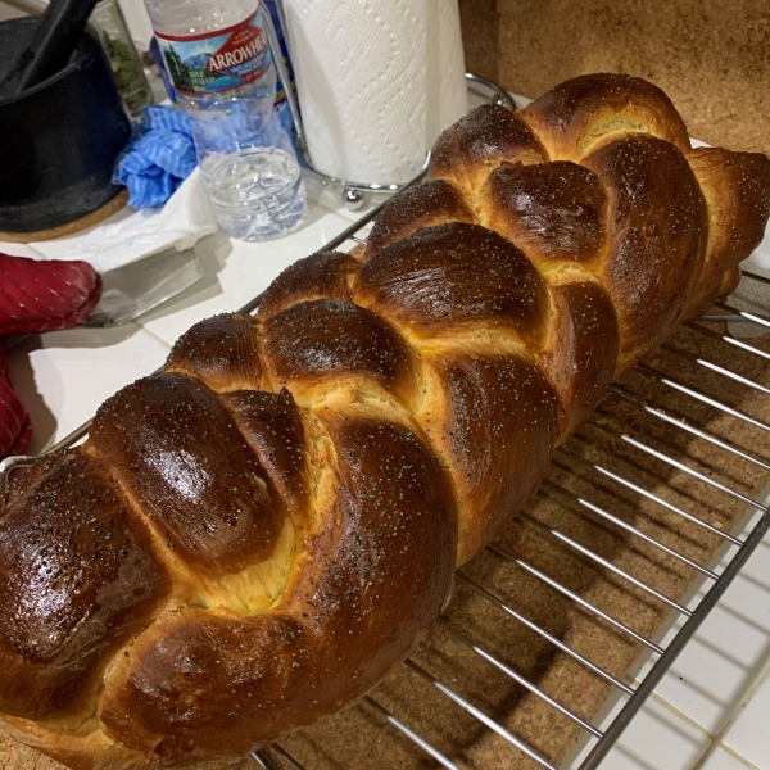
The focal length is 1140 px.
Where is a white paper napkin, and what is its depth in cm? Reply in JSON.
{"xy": [140, 231], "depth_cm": 70.8}
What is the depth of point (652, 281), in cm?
54.4
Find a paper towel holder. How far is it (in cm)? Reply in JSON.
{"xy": [347, 185], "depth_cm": 73.0}
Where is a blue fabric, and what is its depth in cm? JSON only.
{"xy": [157, 157], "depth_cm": 74.2}
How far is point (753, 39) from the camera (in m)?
0.642
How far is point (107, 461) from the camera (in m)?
0.482
